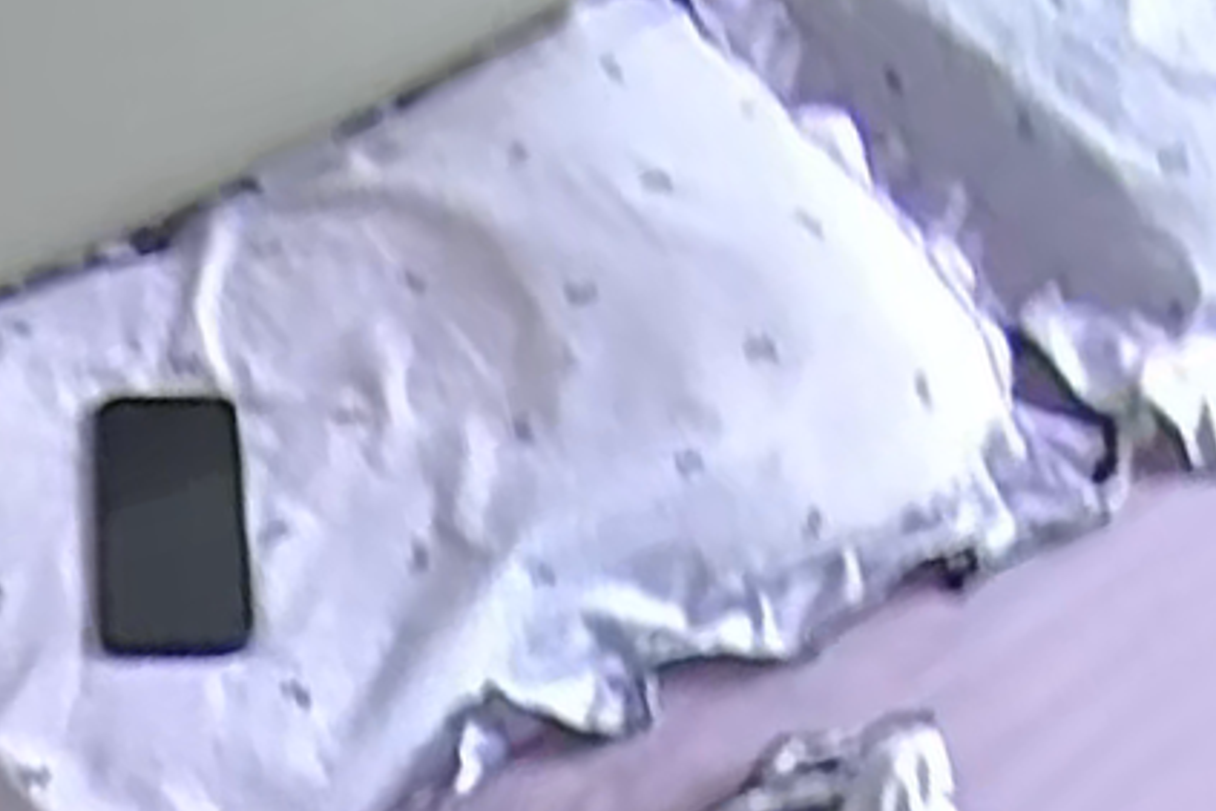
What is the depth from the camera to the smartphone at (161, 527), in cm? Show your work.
Opposite edges: (168, 398), (175, 657)
Real span across the line of sight ≈ 14.1 cm
Apparent span = sqrt((175 - 168)^2 + (657 - 398)^2) = 259 px
Focal length ≈ 2010 px
Depth = focal length * real span / apparent span = 2010 * 14.1 / 259 = 109.4 cm
